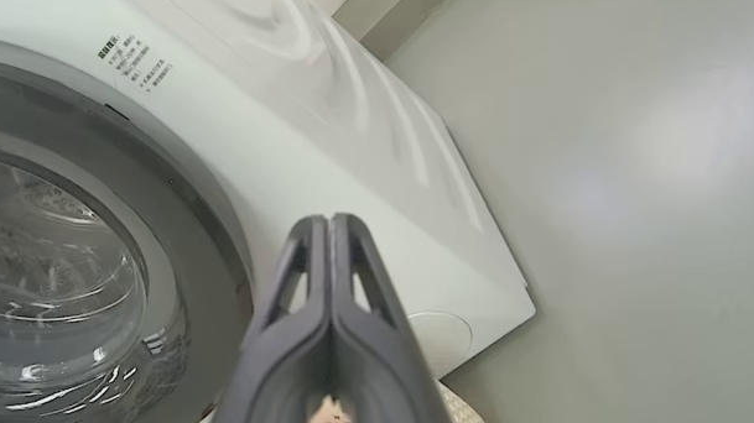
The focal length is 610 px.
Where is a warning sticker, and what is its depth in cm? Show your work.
Position in the image: (126, 53)
Opposite edges: (107, 38), (161, 82)
Apparent span = √((161 - 107)² + (82 - 38)²) = 70 px
Real span ≈ 4.8 cm
Distance = focal length × real span / apparent span = 610 × 4.8 / 70 = 41.8 cm
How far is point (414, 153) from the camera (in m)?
0.633
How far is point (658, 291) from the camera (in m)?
0.526
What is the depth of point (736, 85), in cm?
58.5
